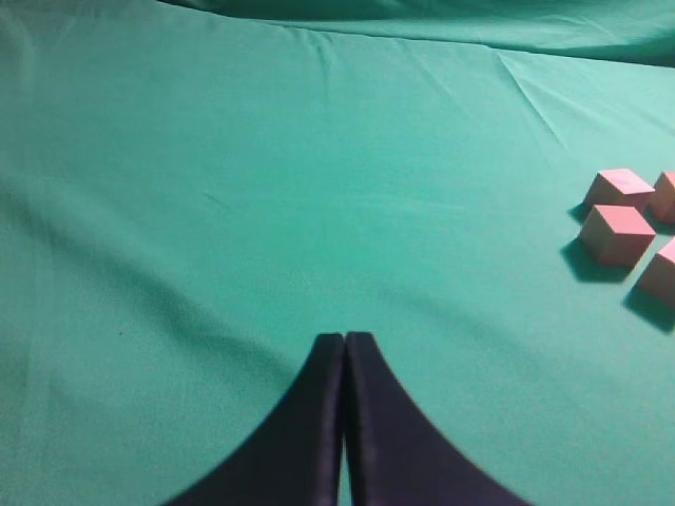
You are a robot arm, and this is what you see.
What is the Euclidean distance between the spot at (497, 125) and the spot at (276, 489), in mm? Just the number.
484
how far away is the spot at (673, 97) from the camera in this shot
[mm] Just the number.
590
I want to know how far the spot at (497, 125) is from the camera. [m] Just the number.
0.499
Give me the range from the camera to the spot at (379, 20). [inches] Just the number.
26.8
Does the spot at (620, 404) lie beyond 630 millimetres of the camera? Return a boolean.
false
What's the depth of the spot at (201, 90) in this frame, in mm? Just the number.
516
